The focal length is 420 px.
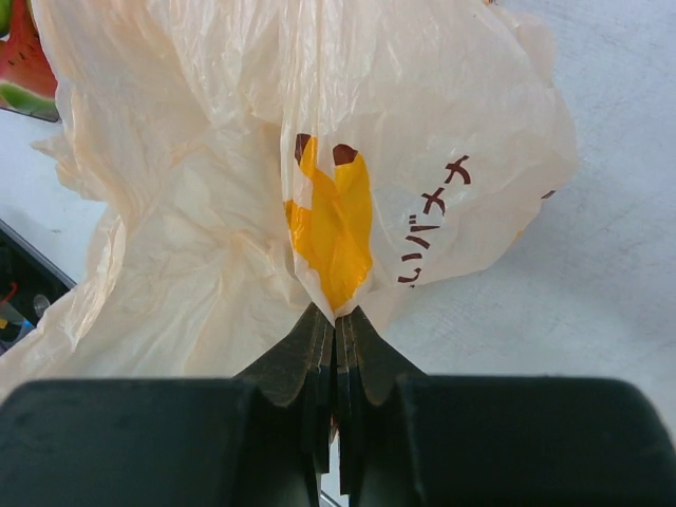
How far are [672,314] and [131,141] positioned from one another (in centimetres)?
31.8

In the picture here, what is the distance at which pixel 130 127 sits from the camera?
0.647ft

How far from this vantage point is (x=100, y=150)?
7.58 inches

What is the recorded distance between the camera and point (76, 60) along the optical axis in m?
0.175

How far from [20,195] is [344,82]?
20.04 inches

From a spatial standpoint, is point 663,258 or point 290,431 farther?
point 663,258

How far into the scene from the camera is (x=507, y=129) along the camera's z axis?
12.9cm

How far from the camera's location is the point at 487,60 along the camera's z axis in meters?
0.127

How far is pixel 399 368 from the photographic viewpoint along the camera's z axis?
0.084 m

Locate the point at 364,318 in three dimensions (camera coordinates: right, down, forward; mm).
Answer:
(8, 19, 121)

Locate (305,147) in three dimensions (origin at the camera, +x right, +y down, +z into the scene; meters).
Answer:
(-0.008, -0.028, 0.111)

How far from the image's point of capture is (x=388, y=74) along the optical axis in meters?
0.120

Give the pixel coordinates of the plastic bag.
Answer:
(202, 222)

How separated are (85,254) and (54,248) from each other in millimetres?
50

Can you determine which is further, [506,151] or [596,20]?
[596,20]

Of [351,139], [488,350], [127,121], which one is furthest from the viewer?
[488,350]

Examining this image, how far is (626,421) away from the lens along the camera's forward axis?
30 millimetres

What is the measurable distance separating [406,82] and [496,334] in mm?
217
